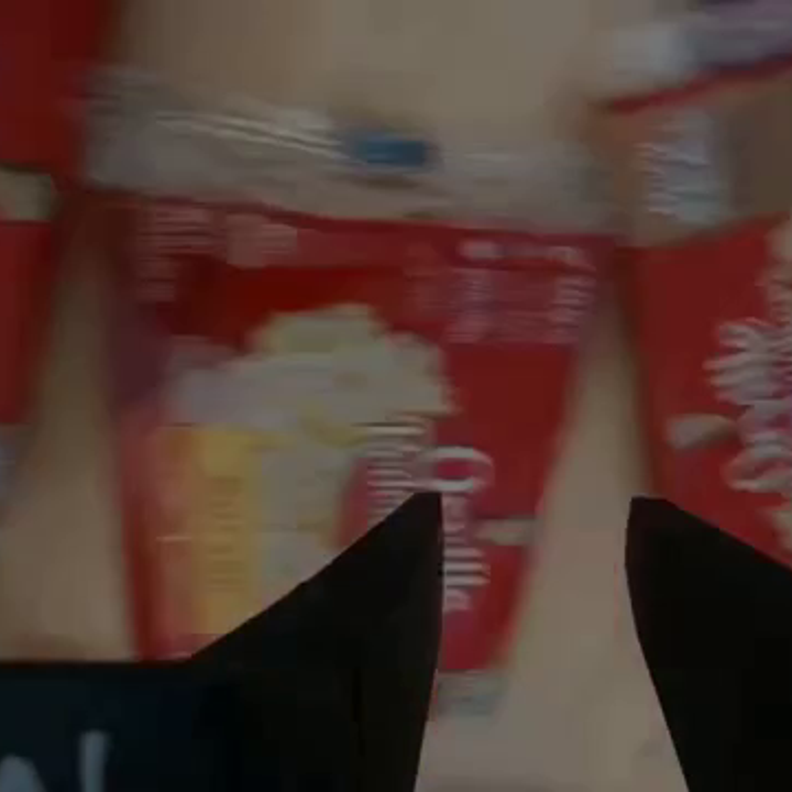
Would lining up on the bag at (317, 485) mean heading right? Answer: No
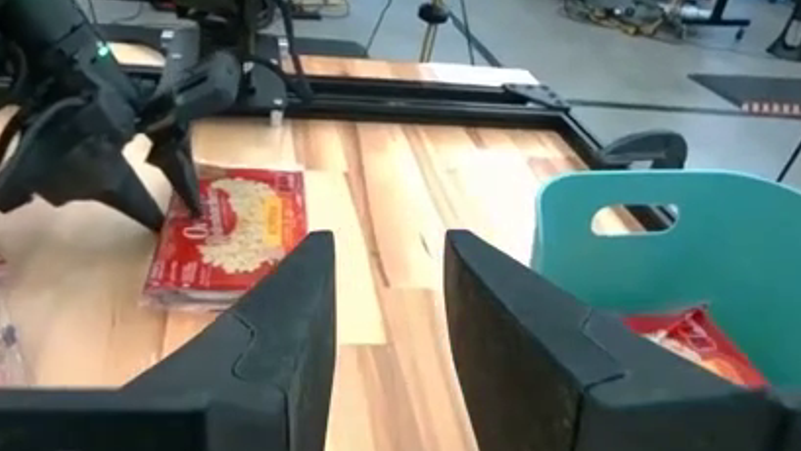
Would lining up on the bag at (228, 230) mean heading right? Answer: No
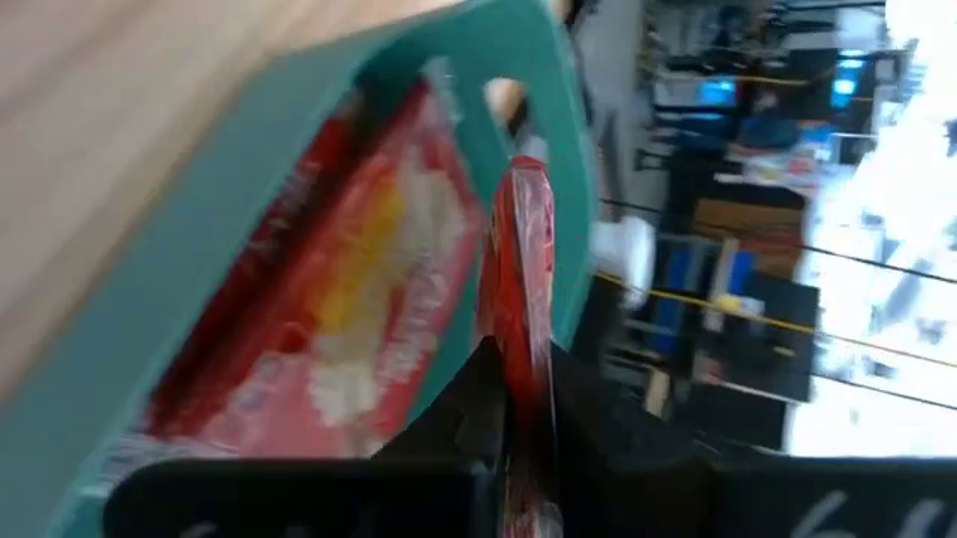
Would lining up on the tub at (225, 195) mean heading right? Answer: No
